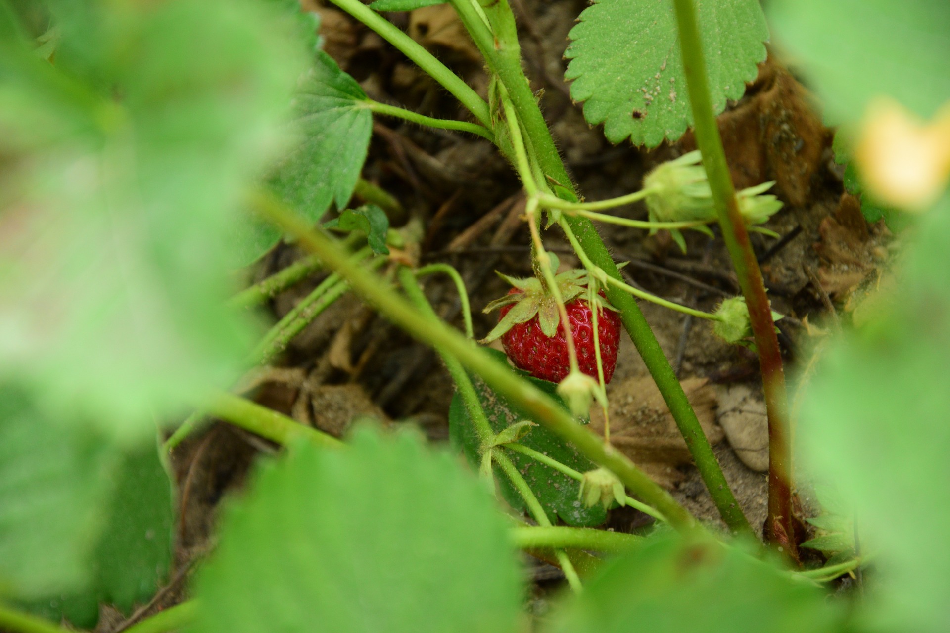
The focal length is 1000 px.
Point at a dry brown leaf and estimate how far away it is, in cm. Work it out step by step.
Pixel: (655, 425)
Edge pixels: (591, 416), (722, 434)
Size in the image = √((722 − 591)² + (434 − 416)²) = 132 px
Actual size ≈ 3.2 cm
Depth = focal length × actual size ÷ size in the image = 1000 × 3.2 ÷ 132 = 24.2 cm
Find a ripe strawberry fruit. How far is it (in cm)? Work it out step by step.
Pixel: (546, 331)
Edge pixels: (486, 310), (618, 344)
Size in the image = √((618 − 486)² + (344 − 310)²) = 136 px
Actual size ≈ 2.8 cm
Depth = focal length × actual size ÷ size in the image = 1000 × 2.8 ÷ 136 = 20.6 cm
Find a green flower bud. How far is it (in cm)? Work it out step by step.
Pixel: (679, 191)
Edge pixels: (669, 160), (688, 220)
Size in the image = √((688 − 669)² + (220 − 160)²) = 63 px
Actual size ≈ 1.0 cm
Depth = focal length × actual size ÷ size in the image = 1000 × 1.0 ÷ 63 = 15.9 cm
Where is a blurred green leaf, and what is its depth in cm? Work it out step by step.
Pixel: (324, 141)
Edge pixels: (260, 253), (339, 67)
Size in the image = √((339 − 260)² + (253 − 67)²) = 202 px
Actual size ≈ 3.8 cm
Depth = focal length × actual size ÷ size in the image = 1000 × 3.8 ÷ 202 = 18.8 cm
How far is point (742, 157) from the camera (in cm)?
24.7
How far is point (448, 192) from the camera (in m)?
0.277
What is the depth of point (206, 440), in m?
0.271
